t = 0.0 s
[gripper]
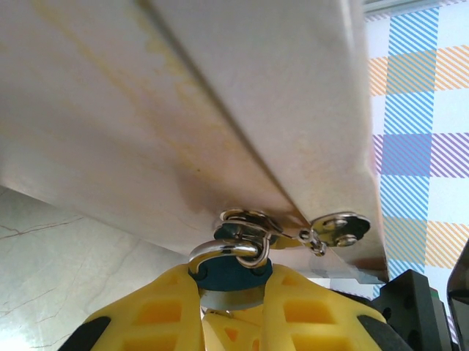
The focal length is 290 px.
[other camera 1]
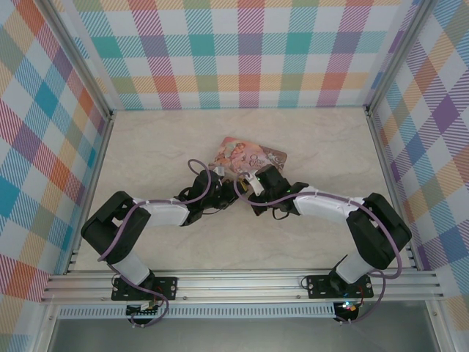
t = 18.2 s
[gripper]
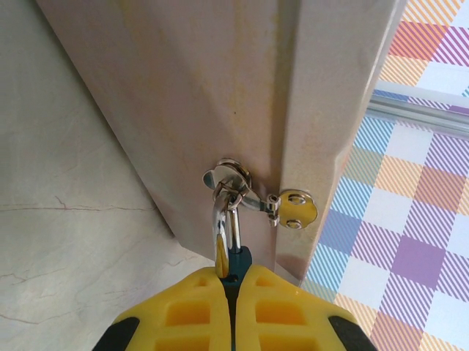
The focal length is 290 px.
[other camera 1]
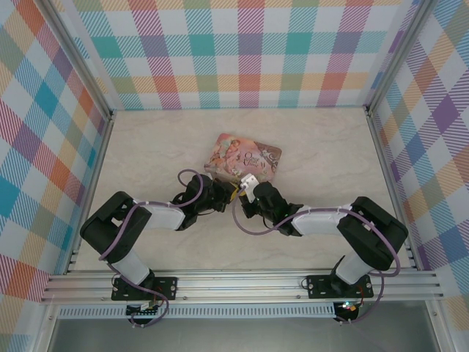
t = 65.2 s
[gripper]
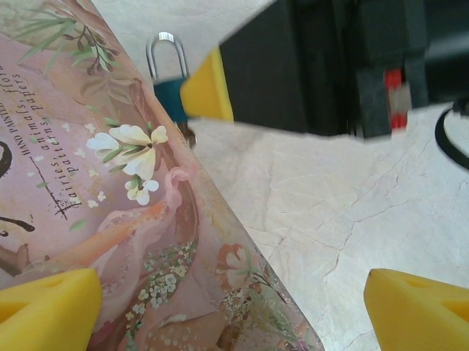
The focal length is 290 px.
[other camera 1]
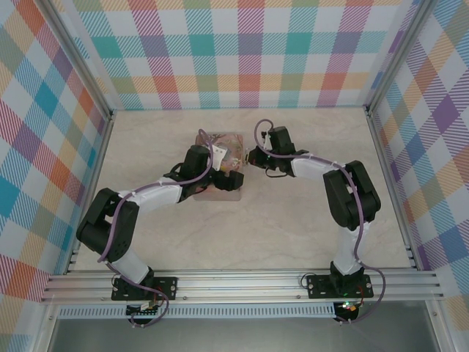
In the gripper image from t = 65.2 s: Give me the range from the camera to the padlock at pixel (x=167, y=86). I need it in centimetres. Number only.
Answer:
16
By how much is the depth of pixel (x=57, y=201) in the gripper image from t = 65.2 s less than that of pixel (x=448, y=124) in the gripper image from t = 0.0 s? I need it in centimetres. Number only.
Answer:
46
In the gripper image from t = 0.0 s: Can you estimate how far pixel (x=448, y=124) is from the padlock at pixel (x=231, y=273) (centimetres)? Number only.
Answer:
66
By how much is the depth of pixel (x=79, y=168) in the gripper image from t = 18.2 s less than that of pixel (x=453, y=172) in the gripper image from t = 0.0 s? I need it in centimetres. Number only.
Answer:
45
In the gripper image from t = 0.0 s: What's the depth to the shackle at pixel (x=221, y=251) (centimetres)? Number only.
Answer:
7
